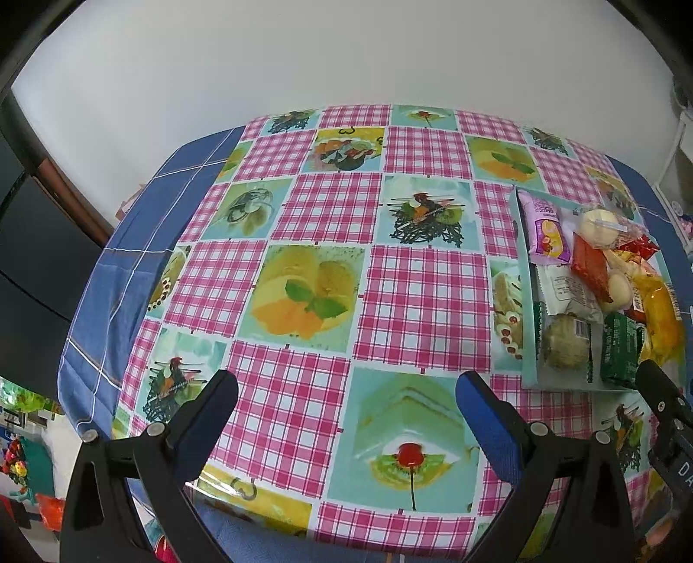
> Report the depth value at point (263, 484). Reply in plain English.
I'd estimate 174 mm.
> How far from point (263, 484) is point (494, 455)? Reply in plain English.
189 mm
> Going by depth from the camera, is point (190, 206) the nearer one relative to point (437, 242)? (yes/no)
No.
> Looking at this photo, would you say point (494, 455) is nearer to the camera than point (451, 322)? (yes/no)
Yes.
> Depth reading at point (225, 503)? Reply in plain English.
Maybe 166 mm.
> please estimate depth for point (144, 312)
Reply in plain English.
Around 292 mm.
